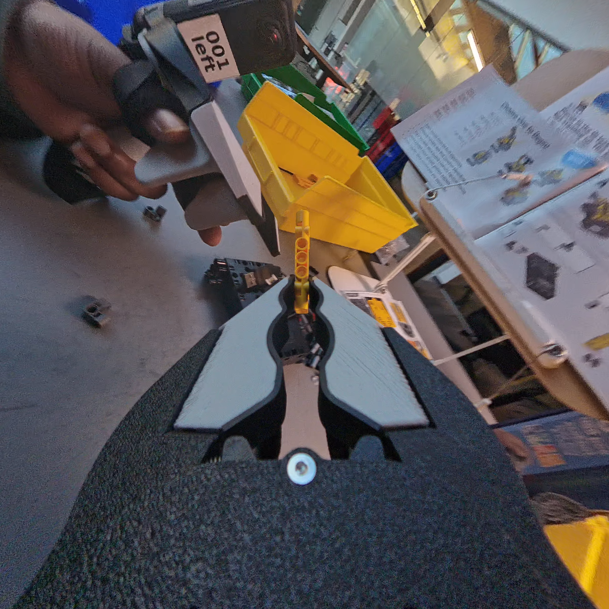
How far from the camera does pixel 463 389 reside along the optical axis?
18.58 inches

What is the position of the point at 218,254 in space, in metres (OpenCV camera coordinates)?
(-0.089, -0.052, 0.266)

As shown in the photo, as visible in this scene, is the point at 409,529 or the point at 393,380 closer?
the point at 409,529

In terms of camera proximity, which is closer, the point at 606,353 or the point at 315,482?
the point at 315,482

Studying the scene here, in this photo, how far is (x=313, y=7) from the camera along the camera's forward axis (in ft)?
14.90

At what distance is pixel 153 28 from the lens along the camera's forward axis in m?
0.13

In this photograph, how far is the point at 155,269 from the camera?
21.1 centimetres

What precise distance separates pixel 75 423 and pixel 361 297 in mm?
340

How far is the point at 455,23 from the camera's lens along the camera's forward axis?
3904 millimetres

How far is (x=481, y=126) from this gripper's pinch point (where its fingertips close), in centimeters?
31.3

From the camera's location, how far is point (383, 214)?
421mm

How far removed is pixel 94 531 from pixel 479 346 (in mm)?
353

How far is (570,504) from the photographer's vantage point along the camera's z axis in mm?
306

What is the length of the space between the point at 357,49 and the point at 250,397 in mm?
6743

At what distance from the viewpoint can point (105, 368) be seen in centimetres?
15.3

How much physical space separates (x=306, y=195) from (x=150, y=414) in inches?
11.97

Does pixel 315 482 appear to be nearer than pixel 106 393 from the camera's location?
Yes

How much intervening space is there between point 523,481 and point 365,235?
16.72 inches

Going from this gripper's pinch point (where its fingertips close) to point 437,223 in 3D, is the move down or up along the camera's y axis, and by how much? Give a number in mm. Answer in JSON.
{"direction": "up", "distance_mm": 75}

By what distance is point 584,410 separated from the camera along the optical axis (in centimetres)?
22.1

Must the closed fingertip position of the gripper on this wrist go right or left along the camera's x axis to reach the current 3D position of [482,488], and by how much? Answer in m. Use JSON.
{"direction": "right", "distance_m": 0.036}

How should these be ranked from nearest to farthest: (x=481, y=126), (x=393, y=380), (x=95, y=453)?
(x=393, y=380) → (x=95, y=453) → (x=481, y=126)

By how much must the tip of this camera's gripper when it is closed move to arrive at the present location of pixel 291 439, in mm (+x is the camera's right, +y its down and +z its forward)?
(-10, 122, 52)

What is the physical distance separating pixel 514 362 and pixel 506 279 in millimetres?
2115

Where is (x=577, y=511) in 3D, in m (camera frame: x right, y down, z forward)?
(0.321, 0.244, 0.300)

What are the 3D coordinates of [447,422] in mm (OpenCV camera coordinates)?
(36, 30, 64)

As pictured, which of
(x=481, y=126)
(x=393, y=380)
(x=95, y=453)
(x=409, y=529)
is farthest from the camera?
(x=481, y=126)
